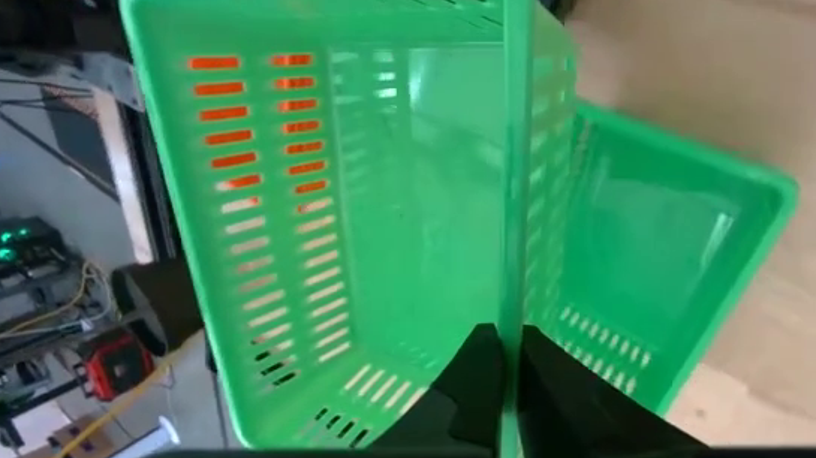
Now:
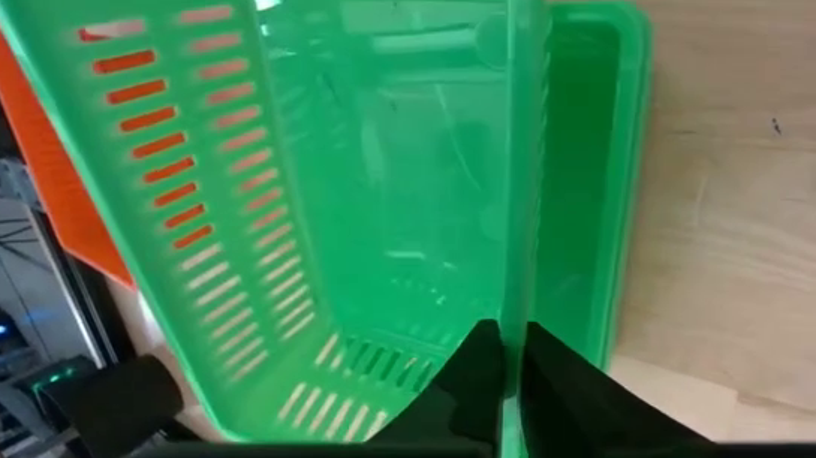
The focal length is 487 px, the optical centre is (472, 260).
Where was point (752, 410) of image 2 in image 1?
[755, 401]
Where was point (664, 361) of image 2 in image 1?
[704, 358]
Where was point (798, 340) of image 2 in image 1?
[802, 364]
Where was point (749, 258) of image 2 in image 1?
[787, 308]
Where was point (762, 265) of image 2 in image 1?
[794, 314]
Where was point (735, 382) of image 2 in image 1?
[750, 381]
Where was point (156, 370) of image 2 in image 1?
hidden
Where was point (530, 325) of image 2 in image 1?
on the gripper
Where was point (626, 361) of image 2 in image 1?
hidden
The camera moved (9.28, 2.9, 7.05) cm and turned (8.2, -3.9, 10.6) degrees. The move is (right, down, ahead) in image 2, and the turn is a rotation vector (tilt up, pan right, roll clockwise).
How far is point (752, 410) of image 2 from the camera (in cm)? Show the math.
Same point in image 1: (755, 401)
Lens distortion: small
Corrected for the turn = (755, 401) rotated by (-8.2, 3.9, -10.6) degrees = (846, 424)
Parallax in x = 846 - 752 = 94 px
Pixels from centre = 846 - 472 = 374 px
Depth = (focal length · move right - pixels from centre · move ahead) / parallax = (487 · 9.28 - 374 · 7.05) / 94 = (4519.36 - 2636.7) / 94 = 1882.66 / 94 = 20.0 cm
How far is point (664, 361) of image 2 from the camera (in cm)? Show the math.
Same point in image 1: (704, 358)
Lens distortion: small
Corrected for the turn = (704, 358) rotated by (-8.2, 3.9, -10.6) degrees = (777, 386)
Parallax in x = 777 - 664 = 113 px
Pixels from centre = 777 - 472 = 305 px
Depth = (focal length · move right - pixels from centre · move ahead) / parallax = (487 · 9.28 - 305 · 7.05) / 113 = (4519.36 - 2150.25) / 113 = 2369.11 / 113 = 21.0 cm
